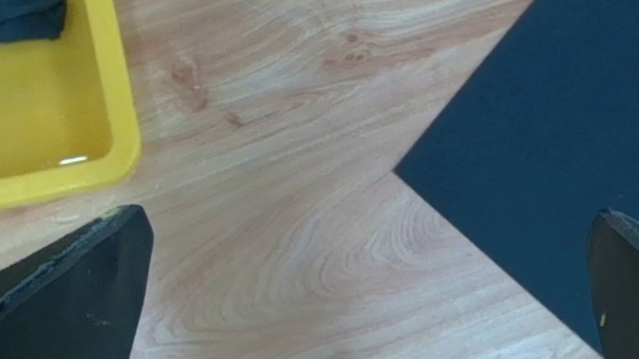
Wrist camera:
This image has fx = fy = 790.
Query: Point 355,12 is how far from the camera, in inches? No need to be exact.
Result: 17 inches
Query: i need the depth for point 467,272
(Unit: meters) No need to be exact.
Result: 0.42 meters
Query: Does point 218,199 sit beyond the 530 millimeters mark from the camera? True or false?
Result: False
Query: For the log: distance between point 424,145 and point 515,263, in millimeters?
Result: 82 millimeters
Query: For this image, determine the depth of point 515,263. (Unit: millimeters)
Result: 427 millimeters
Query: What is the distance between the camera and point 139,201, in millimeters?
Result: 401 millimeters
